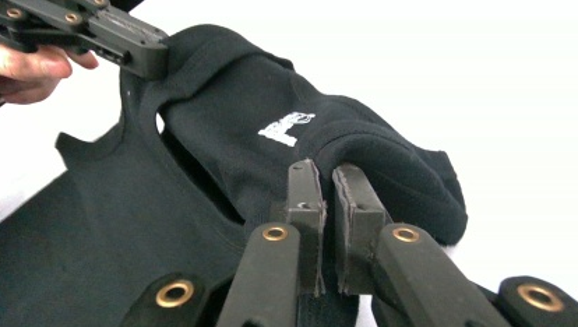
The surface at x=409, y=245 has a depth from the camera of 6.5 centimetres.
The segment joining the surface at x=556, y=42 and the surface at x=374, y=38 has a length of 11.6 centimetres.
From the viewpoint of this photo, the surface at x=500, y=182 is 15.8 centimetres away.
